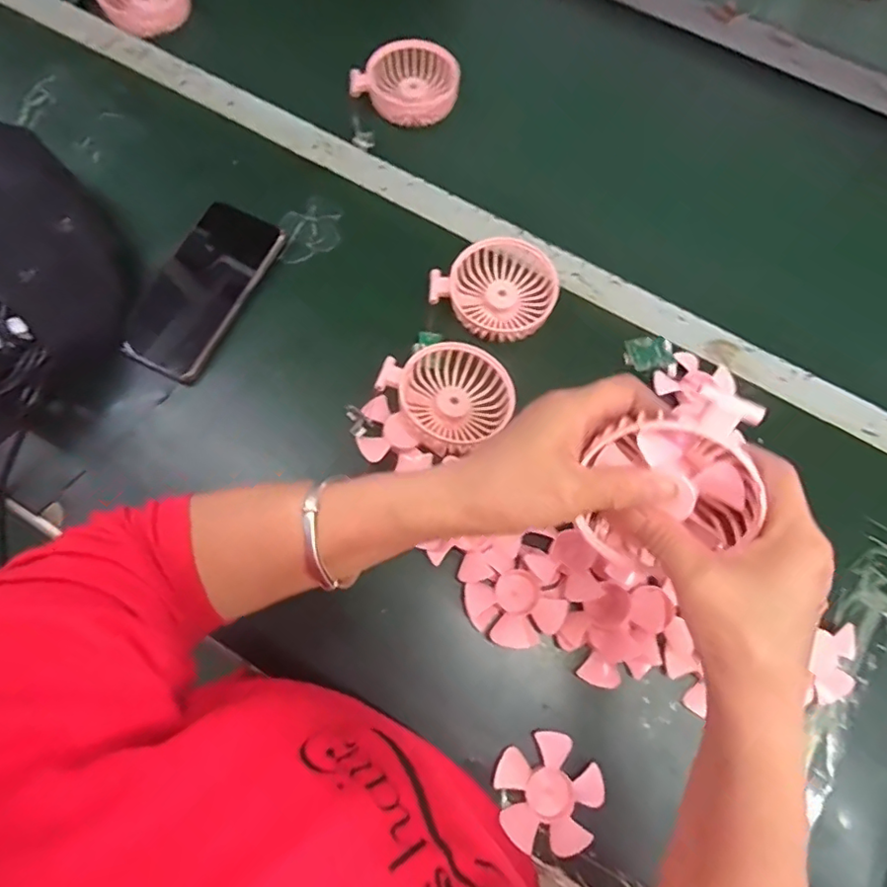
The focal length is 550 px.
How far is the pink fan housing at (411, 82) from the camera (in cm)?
57.6
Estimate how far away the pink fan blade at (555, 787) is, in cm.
37.7
